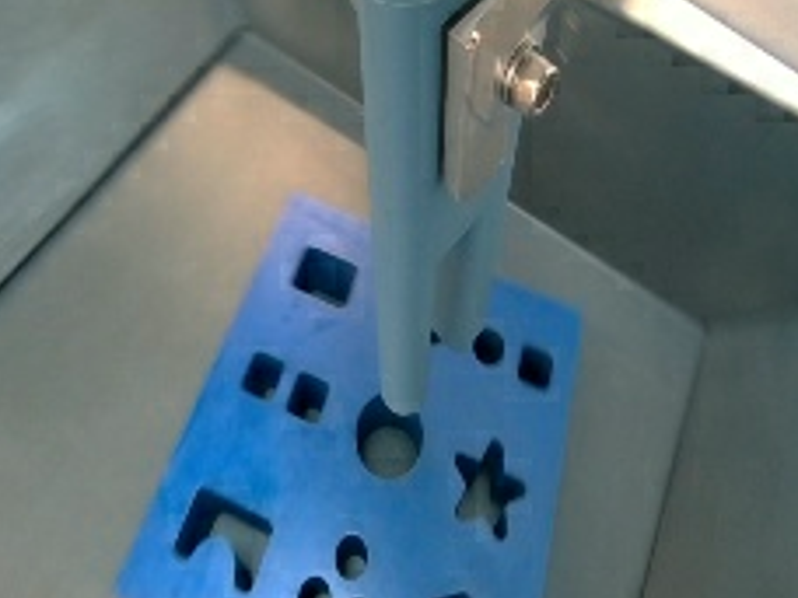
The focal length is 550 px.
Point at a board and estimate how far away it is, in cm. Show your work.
Position in the image: (306, 487)
Opposite edges: (196, 404), (546, 547)
Span in pixels = sqrt((546 - 196)**2 + (547 - 404)**2) = 378 px
Actual span ~ 22.7 cm
Distance = focal length * actual span / span in pixels = 550 * 22.7 / 378 = 33.0 cm
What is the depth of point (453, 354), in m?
0.371
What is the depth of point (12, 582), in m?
0.347
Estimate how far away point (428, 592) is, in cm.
30.9
